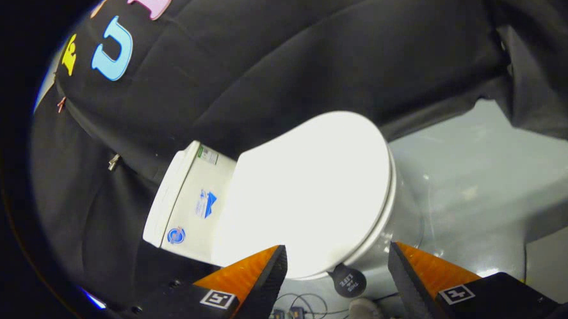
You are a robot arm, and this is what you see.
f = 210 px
Of the pair pixel [211, 96] and pixel [397, 84], the one farther out is pixel [211, 96].
The estimated depth of pixel [474, 167] from the camera is 35.3 cm.
The distance between the lens and pixel [488, 221] is 27.3 cm.
Looking through the camera, pixel [477, 100] is about 41.9 cm away.
